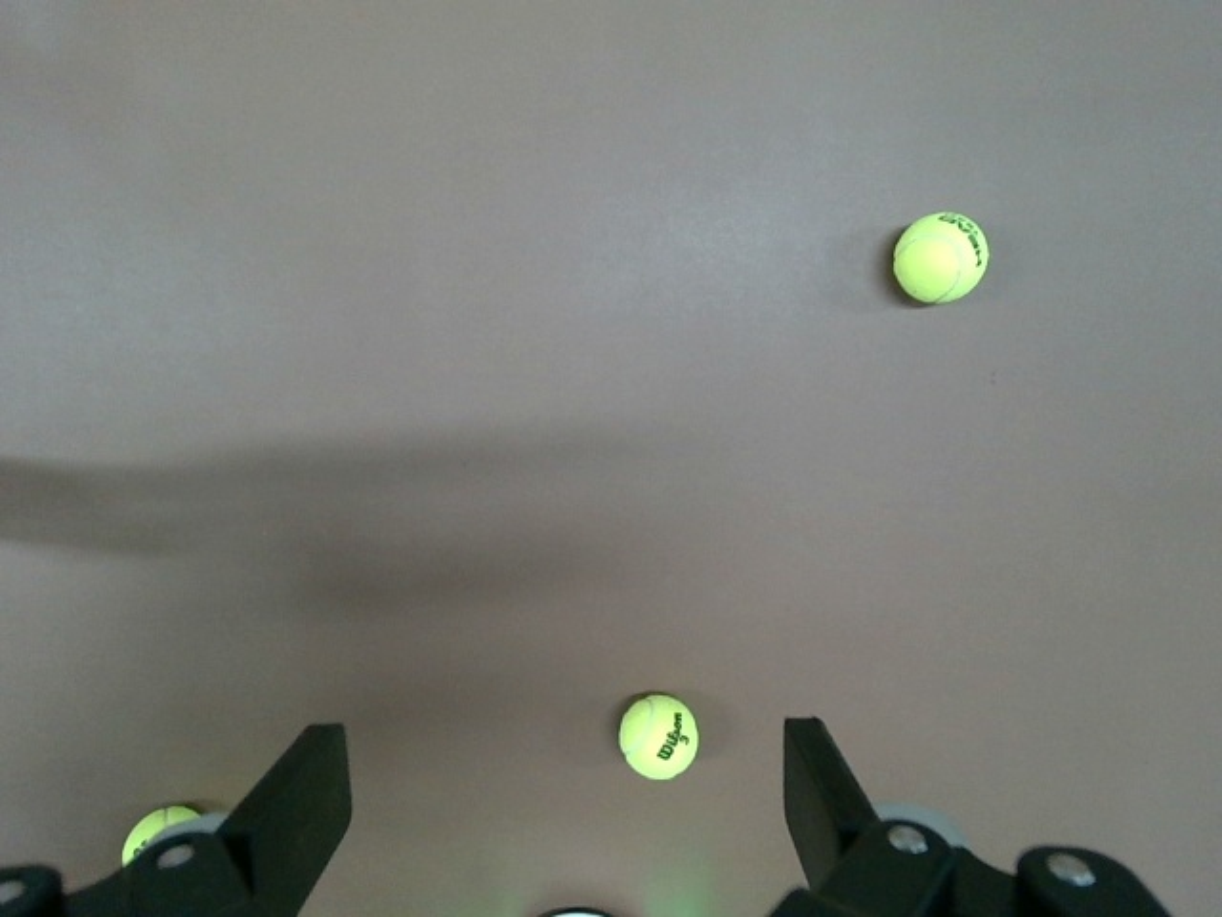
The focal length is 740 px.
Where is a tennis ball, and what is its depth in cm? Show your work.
Pixel: (940, 249)
Opposite edges: (941, 213), (941, 302)
Size in the image = 302 - 213 = 89 px
Physical size ≈ 6.6 cm
Depth = focal length * physical size / size in the image = 740 * 6.6 / 89 = 54.9 cm
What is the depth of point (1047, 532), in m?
0.633
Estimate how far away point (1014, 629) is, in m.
0.650
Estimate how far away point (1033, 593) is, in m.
0.643
